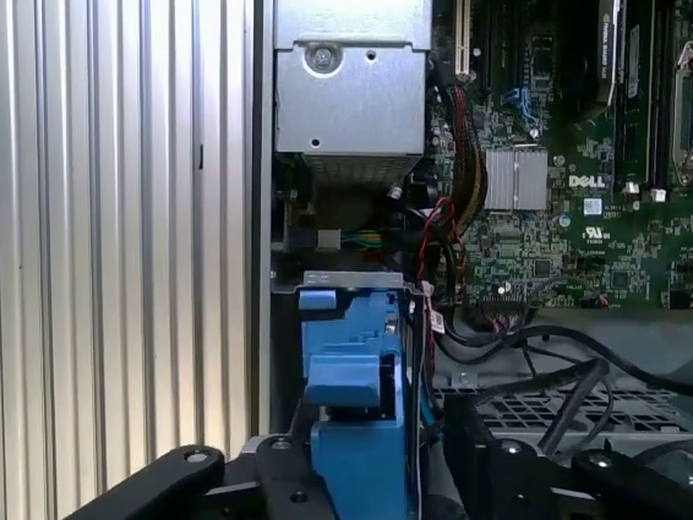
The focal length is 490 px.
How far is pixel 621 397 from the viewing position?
13.42 inches

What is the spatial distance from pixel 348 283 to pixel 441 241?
9.1cm

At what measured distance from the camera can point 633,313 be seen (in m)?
0.368

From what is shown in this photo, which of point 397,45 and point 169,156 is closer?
point 397,45

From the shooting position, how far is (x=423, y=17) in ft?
0.670

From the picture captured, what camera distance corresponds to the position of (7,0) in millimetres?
365

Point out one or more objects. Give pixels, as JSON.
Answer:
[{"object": "disk", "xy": [353, 419]}]

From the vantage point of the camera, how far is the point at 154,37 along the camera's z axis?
368 millimetres

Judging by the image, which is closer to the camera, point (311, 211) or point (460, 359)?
point (311, 211)

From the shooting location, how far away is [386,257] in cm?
30.1

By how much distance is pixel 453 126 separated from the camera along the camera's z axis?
28.3cm

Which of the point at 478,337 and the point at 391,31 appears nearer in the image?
the point at 391,31

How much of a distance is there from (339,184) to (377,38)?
0.116 metres

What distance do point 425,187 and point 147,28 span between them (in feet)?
0.804

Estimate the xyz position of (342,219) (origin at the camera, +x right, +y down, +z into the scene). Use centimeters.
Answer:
(-0.3, -2.9, 34.6)

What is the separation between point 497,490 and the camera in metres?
0.090

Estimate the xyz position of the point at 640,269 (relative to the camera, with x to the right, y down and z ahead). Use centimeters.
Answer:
(21.8, 0.7, 35.7)

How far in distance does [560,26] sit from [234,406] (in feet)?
1.221
